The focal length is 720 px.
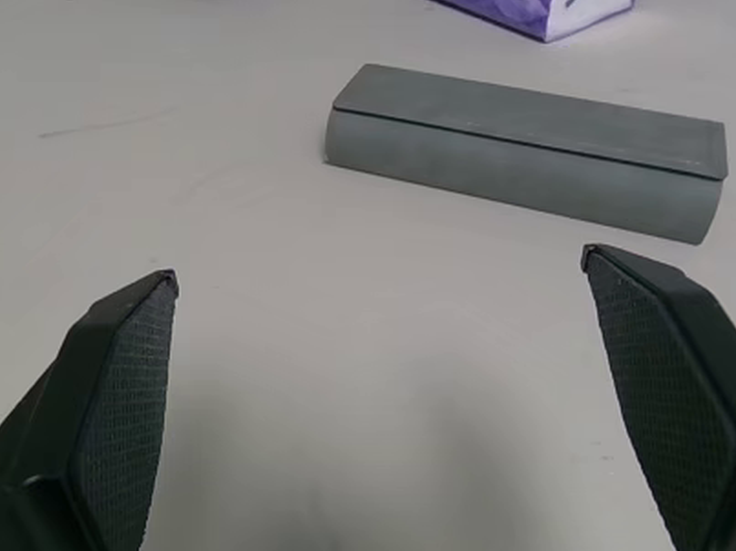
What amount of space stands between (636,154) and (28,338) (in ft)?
0.762

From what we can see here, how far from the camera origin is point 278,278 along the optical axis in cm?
26.2

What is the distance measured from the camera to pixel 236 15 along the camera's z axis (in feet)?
1.507

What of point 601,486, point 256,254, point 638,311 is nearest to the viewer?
point 638,311

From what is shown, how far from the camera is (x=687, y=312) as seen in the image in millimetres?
102

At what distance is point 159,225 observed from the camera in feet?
0.937

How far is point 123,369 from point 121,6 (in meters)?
0.438

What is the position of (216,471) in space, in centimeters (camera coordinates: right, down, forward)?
(-4.2, 5.4, 19.7)

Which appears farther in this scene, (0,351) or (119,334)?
(0,351)

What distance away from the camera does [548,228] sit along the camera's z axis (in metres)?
0.289

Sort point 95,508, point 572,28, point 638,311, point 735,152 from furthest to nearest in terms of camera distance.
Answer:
point 572,28 > point 735,152 > point 638,311 > point 95,508

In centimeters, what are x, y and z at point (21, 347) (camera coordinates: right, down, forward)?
(-11.4, 2.4, 23.1)

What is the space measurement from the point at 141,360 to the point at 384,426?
114mm

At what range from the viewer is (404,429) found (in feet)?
0.691

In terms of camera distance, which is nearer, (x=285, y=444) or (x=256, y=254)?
(x=285, y=444)

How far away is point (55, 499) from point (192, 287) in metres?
0.180

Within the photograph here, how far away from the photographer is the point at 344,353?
234mm

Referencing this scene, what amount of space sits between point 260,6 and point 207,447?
35.7cm

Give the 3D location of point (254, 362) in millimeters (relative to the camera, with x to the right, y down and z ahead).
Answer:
(-36, 28, 230)

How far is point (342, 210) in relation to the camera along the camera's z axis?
0.975 feet

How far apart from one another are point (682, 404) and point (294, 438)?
130 mm

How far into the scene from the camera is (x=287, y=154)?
330 millimetres

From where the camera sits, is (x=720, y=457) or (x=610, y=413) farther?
(x=610, y=413)
